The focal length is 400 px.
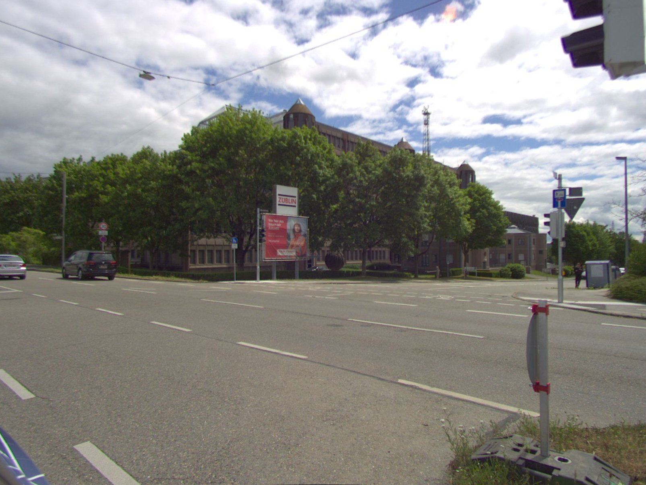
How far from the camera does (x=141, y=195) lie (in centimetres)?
3471

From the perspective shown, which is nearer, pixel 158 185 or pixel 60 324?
pixel 60 324

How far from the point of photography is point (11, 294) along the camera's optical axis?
48.2 feet

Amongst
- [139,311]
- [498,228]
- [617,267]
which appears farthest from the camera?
[498,228]

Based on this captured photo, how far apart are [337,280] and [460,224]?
47.4ft

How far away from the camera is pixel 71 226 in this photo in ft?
129

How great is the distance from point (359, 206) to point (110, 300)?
2103 cm

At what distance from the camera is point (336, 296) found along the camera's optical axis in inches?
588

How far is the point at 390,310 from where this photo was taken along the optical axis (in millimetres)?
10830

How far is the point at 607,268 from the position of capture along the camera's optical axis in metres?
27.7

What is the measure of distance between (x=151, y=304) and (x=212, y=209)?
20775 mm

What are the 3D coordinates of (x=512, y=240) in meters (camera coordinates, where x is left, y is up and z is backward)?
(-35.92, 0.38, -76.09)

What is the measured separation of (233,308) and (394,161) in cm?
2328

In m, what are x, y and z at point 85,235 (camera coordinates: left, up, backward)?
(24.21, 0.75, -41.17)

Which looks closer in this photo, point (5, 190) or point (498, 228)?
point (498, 228)

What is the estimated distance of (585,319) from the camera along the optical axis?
9313 mm

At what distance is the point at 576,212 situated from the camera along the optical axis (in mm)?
13850

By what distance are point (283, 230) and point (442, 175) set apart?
17391 millimetres

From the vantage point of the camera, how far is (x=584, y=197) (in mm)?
13895

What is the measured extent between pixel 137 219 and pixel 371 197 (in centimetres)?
2043

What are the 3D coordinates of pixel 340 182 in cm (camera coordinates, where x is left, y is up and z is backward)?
(-140, 455, -3168)

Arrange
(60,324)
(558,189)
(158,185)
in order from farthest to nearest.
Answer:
(158,185) > (558,189) > (60,324)

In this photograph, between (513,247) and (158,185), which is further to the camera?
(513,247)
